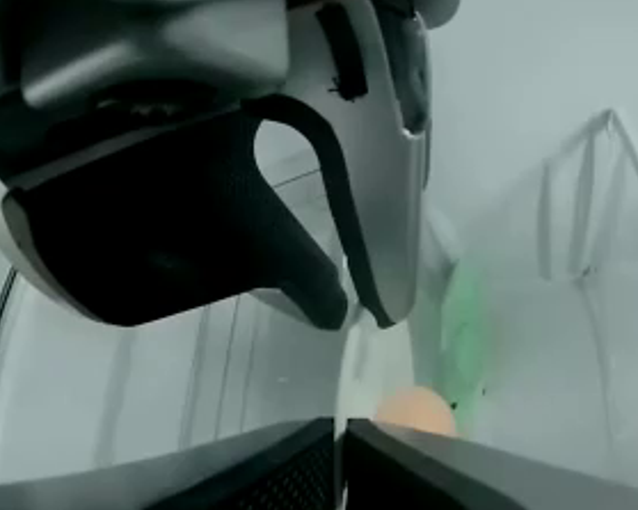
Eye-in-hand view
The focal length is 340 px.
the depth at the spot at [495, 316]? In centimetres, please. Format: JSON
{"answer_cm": 40.3}
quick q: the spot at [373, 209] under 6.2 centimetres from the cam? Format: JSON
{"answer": false}
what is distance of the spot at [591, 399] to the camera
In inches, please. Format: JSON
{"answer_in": 11.9}
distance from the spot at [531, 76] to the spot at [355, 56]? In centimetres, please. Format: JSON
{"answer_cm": 14.2}
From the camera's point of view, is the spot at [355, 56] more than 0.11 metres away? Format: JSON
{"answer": false}
